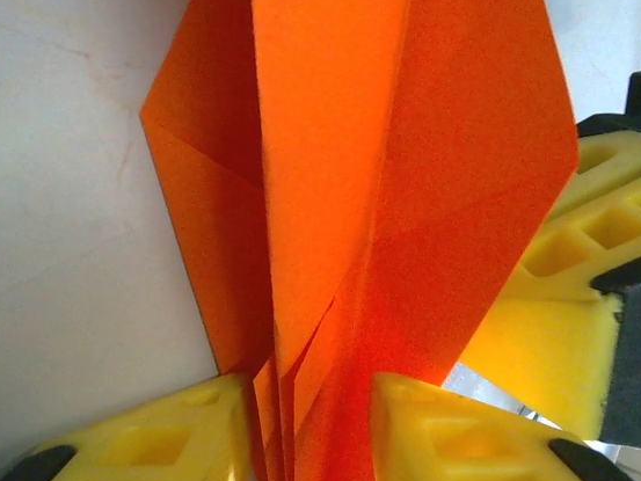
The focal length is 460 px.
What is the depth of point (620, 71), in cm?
27.4
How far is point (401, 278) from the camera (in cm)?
9.0
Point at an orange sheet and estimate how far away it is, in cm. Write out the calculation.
Location: (427, 102)
Opposite edges: (182, 253), (575, 153)
Span in pixels = sqrt((575 - 182)**2 + (253 - 153)**2) = 406 px
Actual span ~ 6.7 cm
Depth = focal length * actual span / span in pixels = 460 * 6.7 / 406 = 7.6 cm
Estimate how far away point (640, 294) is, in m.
0.073
